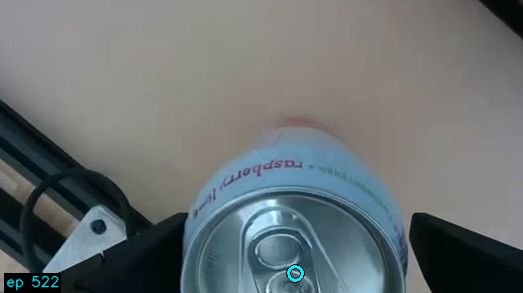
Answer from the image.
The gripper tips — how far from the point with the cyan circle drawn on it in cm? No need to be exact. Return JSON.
{"estimate_cm": 3}
